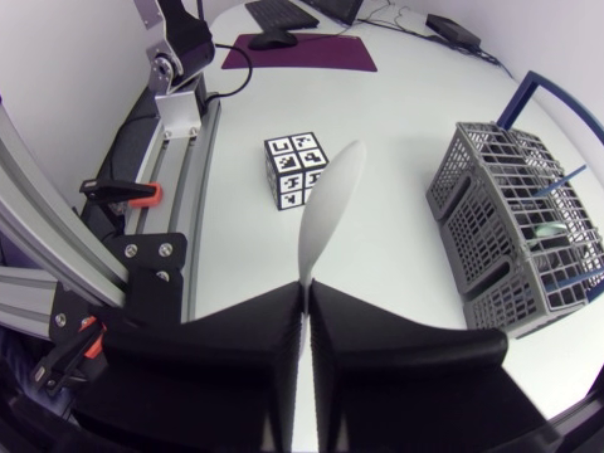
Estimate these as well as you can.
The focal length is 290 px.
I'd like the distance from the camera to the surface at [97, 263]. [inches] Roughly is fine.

Depth: 6 inches.

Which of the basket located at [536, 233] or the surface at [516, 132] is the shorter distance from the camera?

The basket located at [536, 233] is nearer.

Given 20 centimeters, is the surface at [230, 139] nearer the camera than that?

No

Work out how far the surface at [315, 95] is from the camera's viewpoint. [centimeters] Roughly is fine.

48 centimeters, roughly.

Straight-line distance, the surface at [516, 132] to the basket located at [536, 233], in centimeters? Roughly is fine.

That's roughly 16 centimeters.

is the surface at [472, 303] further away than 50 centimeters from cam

No

